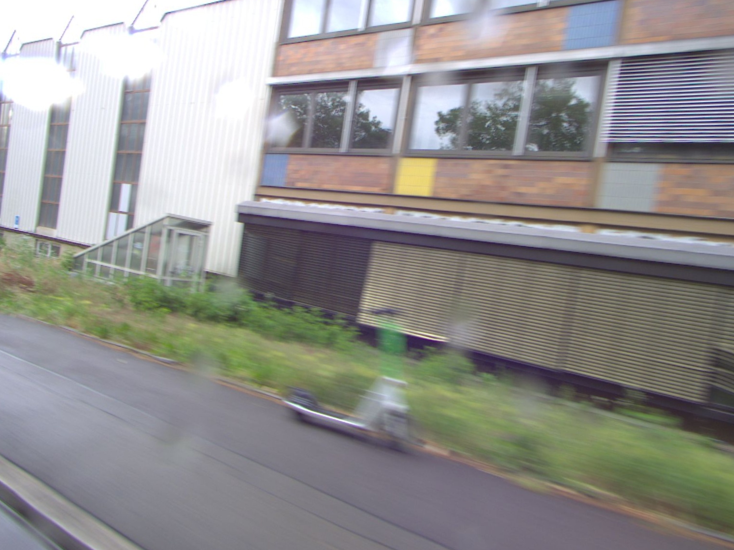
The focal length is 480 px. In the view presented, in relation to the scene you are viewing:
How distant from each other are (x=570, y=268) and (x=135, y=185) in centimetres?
1665

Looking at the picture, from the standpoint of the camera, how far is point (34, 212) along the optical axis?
23156 mm

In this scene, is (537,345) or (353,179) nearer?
(537,345)

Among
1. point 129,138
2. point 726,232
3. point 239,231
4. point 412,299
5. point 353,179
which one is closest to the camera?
point 726,232

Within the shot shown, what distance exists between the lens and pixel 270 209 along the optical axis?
14.1m

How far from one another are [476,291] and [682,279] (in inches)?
154

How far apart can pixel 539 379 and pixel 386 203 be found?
5.73 metres

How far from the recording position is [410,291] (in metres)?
11.6

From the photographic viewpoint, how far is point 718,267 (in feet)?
27.4

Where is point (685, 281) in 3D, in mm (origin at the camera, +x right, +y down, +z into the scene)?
(5868, 110, 8707)

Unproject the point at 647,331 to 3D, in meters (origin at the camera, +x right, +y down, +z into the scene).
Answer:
(5.32, 1.03, 8.96)

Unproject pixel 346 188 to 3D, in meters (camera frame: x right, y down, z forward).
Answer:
(-0.57, -2.35, 13.52)

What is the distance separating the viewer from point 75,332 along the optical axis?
7.28m

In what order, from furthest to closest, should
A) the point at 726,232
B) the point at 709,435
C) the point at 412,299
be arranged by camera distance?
the point at 412,299 → the point at 726,232 → the point at 709,435

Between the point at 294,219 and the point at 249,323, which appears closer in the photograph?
the point at 249,323

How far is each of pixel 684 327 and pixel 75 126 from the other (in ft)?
78.6

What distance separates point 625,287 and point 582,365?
1.70 meters

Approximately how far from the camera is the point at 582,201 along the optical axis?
403 inches

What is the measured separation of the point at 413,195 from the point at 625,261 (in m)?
5.25

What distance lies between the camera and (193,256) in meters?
14.0

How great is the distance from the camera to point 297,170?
14.5 meters

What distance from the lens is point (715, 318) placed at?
8413 mm

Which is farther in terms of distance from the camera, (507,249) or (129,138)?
(129,138)
